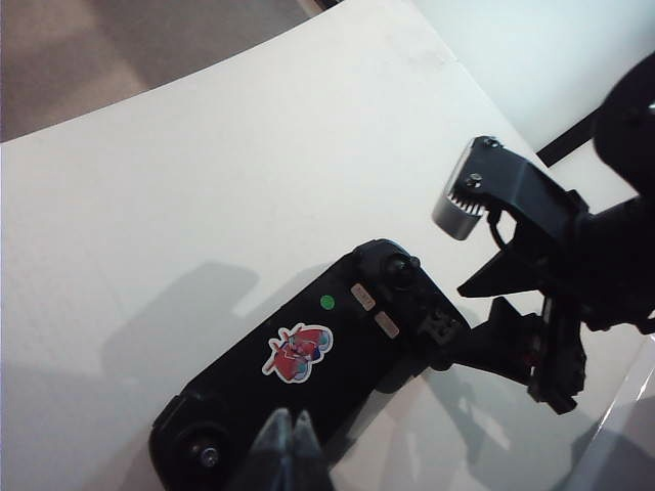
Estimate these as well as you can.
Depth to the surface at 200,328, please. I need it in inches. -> approximately 12.0 inches
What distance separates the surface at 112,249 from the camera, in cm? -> approximately 30.3 centimeters
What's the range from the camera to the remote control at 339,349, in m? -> approximately 0.303 meters
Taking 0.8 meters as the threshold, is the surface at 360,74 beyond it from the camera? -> no
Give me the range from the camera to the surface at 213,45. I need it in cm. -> approximately 139.9 centimeters
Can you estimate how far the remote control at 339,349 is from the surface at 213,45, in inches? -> approximately 52.7 inches
